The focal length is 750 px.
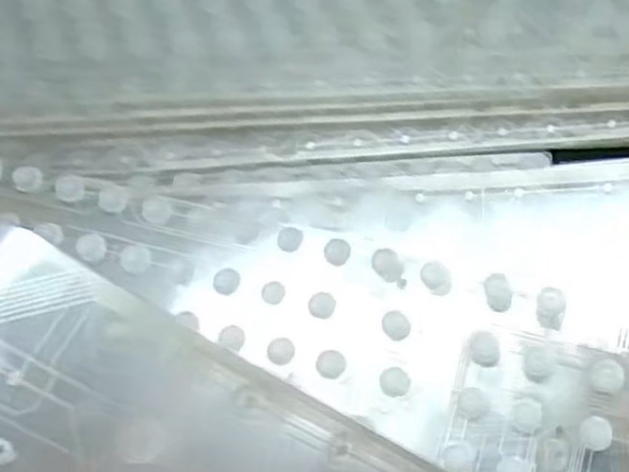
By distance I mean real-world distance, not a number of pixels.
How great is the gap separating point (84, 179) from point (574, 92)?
7.81 inches

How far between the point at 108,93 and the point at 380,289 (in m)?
0.137

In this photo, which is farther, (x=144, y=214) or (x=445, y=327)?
(x=144, y=214)

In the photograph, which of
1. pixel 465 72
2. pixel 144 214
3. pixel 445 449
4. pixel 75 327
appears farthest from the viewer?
pixel 144 214

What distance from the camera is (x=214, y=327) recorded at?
0.291 meters

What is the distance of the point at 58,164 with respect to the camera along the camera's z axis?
331 mm

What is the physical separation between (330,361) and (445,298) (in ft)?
0.154

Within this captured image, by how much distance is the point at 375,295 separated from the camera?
27.7 centimetres

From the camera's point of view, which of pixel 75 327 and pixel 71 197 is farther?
pixel 71 197

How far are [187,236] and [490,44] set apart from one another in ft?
0.455

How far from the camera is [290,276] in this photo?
290 millimetres

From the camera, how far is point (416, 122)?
0.966ft

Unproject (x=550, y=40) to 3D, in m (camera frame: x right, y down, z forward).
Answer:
(0.090, -0.075, 0.273)

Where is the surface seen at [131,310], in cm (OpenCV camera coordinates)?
(-4.2, 1.8, 19.3)

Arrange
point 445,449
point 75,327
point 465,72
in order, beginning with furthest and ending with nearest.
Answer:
point 465,72 → point 445,449 → point 75,327

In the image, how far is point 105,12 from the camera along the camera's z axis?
334 mm

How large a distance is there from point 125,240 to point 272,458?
13.5 cm

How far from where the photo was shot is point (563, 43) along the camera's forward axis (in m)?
0.271

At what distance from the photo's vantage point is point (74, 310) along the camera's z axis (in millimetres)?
190

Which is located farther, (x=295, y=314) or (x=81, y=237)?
(x=81, y=237)

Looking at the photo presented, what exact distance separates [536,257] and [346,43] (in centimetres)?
11.3

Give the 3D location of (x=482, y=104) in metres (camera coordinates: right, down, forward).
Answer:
(0.066, -0.051, 0.284)

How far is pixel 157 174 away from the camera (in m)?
0.322
